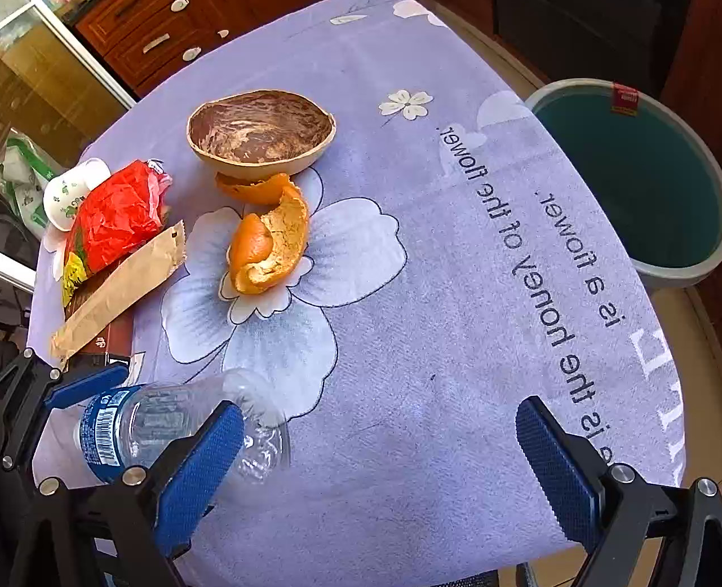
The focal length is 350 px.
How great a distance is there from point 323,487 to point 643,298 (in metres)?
0.195

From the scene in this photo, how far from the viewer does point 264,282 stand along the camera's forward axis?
18.1cm

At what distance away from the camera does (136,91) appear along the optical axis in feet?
3.346

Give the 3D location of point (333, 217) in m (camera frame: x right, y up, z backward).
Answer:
(-0.017, 0.046, -0.208)

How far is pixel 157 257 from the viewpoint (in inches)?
8.12

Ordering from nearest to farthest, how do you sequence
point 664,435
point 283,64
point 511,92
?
1. point 664,435
2. point 511,92
3. point 283,64

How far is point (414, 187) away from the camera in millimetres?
200

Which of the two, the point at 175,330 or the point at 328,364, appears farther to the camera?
the point at 175,330

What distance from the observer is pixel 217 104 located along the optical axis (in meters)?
0.220

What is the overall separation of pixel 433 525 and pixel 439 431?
47 millimetres

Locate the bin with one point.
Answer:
(645,180)

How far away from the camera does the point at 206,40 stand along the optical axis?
38.27 inches

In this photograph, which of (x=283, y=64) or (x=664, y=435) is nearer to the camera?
(x=664, y=435)

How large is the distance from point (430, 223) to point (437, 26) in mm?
246

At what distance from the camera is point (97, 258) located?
215 mm

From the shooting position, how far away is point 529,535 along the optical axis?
0.384ft

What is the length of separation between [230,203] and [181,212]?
0.180 ft

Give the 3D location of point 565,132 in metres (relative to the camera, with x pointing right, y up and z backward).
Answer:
(0.227, 0.185, -0.312)
